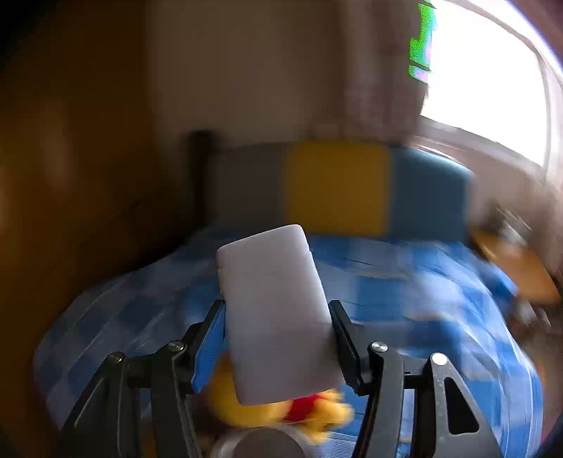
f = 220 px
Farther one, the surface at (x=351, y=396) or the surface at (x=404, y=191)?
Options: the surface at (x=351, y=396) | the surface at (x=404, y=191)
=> the surface at (x=404, y=191)
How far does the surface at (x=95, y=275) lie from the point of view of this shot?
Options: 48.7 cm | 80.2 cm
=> 80.2 cm
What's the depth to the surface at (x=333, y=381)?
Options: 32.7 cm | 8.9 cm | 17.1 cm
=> 8.9 cm
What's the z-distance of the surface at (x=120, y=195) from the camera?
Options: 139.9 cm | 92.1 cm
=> 92.1 cm
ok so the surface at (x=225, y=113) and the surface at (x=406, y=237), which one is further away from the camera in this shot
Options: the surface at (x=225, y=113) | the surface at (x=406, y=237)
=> the surface at (x=225, y=113)
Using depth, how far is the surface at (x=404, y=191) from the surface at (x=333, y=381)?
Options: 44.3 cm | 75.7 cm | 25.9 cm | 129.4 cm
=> 75.7 cm
